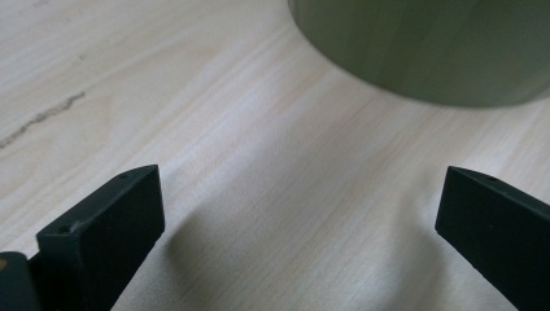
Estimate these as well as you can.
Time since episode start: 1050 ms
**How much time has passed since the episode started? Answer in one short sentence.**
1050 ms have passed since the episode started.

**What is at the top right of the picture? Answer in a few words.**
A rounded olive-green container

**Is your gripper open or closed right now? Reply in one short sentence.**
My gripper is open.

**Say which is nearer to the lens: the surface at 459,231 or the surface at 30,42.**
The surface at 459,231.

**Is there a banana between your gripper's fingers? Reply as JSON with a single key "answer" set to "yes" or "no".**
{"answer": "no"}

